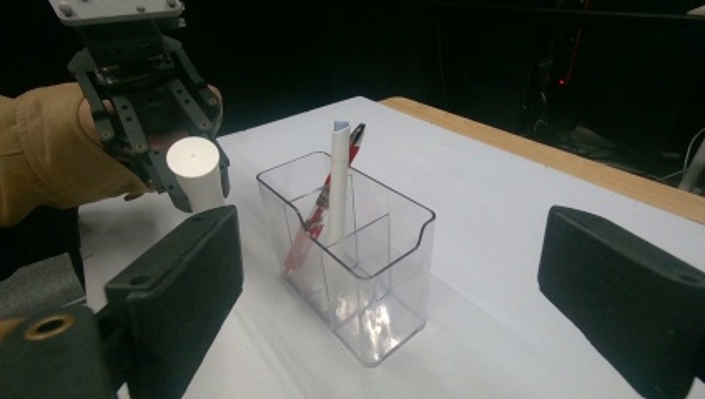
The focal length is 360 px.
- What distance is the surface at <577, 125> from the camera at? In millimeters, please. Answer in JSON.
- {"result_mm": 1980}
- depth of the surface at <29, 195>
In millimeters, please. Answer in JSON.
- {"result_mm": 322}
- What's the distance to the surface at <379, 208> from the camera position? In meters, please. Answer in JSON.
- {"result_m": 0.265}
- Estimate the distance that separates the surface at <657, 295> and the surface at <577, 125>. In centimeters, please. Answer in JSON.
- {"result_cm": 229.8}
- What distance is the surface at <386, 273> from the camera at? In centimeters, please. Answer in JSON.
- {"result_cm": 20.5}
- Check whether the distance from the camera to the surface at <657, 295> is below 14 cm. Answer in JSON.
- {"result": true}
